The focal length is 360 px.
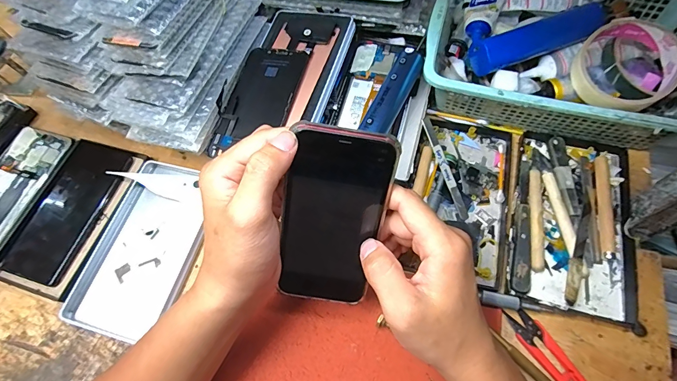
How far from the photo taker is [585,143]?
14.89 inches

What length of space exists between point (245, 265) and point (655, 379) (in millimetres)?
343

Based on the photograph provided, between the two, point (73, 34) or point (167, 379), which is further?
point (73, 34)

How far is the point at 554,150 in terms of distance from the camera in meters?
0.370

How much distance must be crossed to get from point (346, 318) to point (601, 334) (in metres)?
0.223

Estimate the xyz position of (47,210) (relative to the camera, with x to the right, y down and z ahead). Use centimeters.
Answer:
(-32.3, 2.1, 39.5)

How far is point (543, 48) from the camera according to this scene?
1.190 feet

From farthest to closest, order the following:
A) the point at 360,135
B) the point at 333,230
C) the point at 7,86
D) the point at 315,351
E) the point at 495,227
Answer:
the point at 7,86
the point at 495,227
the point at 315,351
the point at 333,230
the point at 360,135

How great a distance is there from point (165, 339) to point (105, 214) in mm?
224

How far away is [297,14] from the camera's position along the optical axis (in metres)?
0.425

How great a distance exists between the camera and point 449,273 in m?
0.232

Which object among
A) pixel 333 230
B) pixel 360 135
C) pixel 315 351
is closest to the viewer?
pixel 360 135

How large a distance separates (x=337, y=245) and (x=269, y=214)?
0.241 feet

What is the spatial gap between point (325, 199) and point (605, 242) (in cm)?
27.5

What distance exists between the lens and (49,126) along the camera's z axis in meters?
0.471

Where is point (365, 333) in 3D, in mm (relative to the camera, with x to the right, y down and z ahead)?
(25, 130, 326)

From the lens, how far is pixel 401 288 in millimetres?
230

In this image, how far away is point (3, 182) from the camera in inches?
16.08

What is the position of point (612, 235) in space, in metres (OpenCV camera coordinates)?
(0.258, 0.042, 0.336)

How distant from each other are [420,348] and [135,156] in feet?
1.276

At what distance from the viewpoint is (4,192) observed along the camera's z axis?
15.75 inches

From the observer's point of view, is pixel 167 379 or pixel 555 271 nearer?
pixel 167 379
